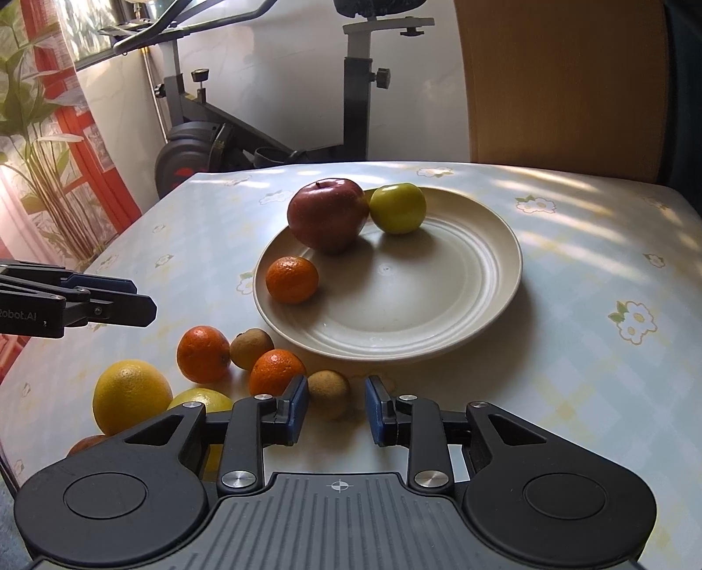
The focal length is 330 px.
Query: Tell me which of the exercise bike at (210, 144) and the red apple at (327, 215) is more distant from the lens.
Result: exercise bike
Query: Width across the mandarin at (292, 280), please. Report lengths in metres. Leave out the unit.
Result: 0.04
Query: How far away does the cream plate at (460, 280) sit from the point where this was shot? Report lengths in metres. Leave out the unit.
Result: 0.23
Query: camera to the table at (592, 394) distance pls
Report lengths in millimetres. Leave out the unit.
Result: 144
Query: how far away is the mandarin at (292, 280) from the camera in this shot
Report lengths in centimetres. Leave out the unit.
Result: 23
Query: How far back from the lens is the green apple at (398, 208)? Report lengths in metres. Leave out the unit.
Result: 0.26
